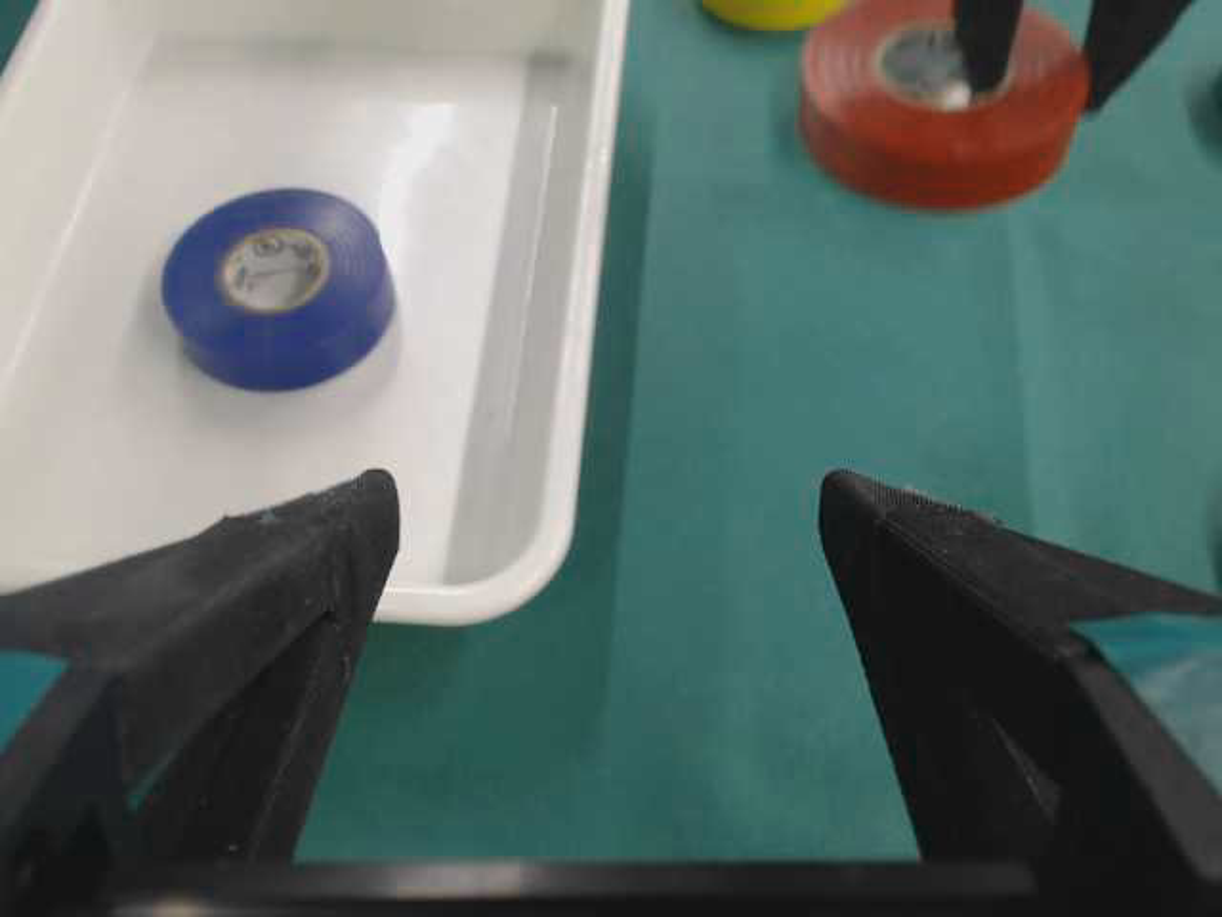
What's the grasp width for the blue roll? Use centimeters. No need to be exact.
7 centimeters
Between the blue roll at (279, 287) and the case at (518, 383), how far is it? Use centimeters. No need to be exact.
9 centimeters
